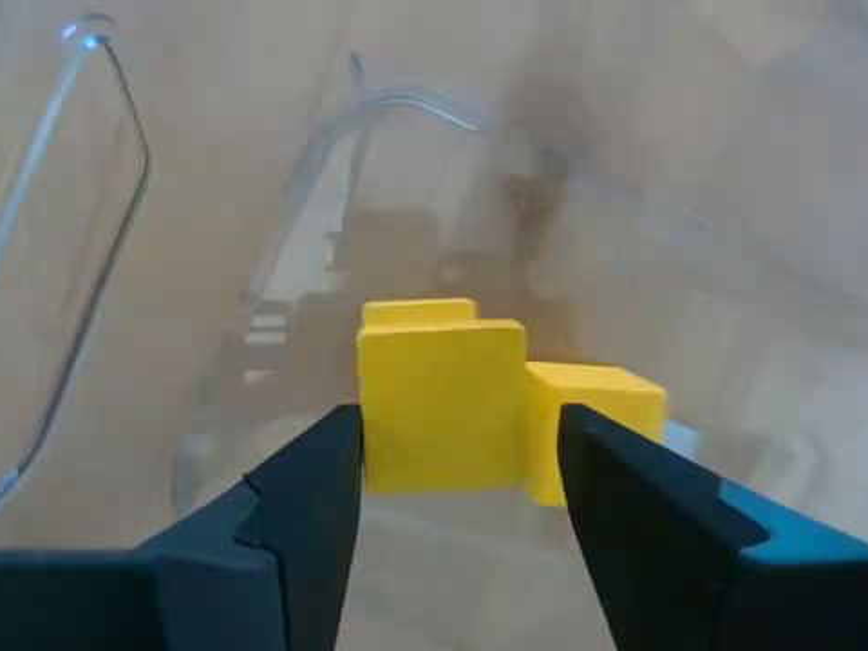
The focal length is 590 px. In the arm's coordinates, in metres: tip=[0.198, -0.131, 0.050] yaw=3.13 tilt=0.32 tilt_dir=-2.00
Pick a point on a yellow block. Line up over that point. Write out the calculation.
Yellow block: at (438, 407)
Going straight down, the gripper lands at: (443, 421)
Offset right in the picture ~ -0.001 m
Offset up in the picture ~ 0.003 m
Picture right, in the arm's axes = (cos(yaw), sin(yaw)) = (cos(3.13), sin(3.13)) = (-1.000, 0.012)
Picture up, in the arm's axes = (-sin(yaw), cos(yaw)) = (-0.012, -1.000)
Move = offset right * picture right + offset up * picture up = -0.001 * (-1.000, 0.012) + 0.003 * (-0.012, -1.000) = (0.001, -0.003) m
New position = tip + move = (0.198, -0.131) + (0.001, -0.003) = (0.199, -0.134) m
Distance to move = sqrt(0.001**2 + (-0.003)**2) = 0.003 m
Lined up before moving (within 0.02 m)? 0.003 < 0.02, so yes
